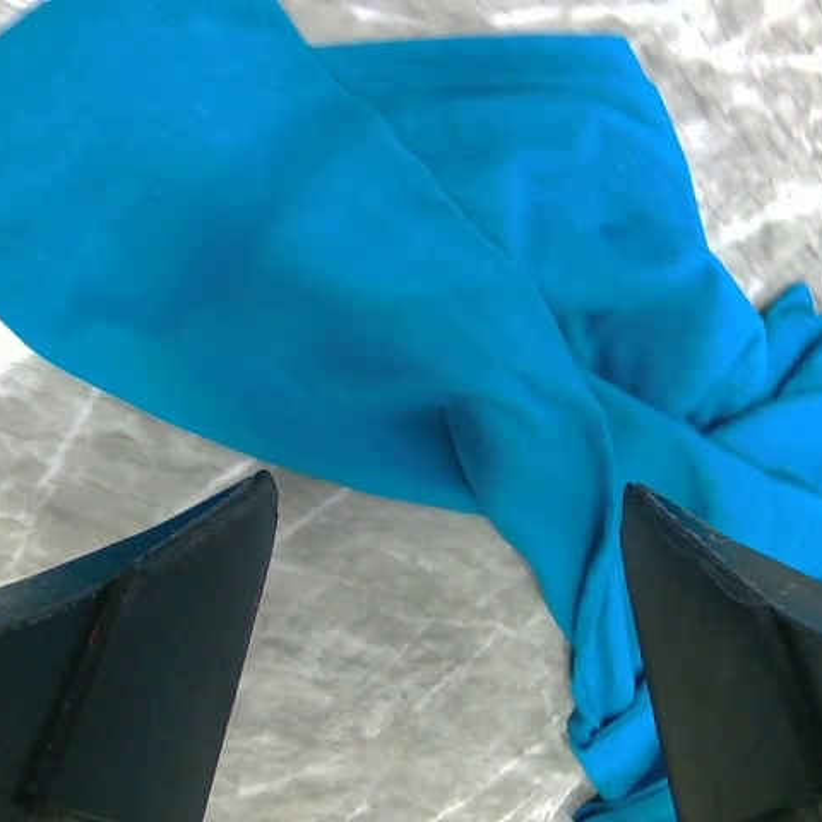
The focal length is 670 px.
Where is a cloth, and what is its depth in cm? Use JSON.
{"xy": [416, 273], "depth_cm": 20.7}
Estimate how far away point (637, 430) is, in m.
0.26
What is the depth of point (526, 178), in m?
0.22
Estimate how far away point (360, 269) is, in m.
0.20
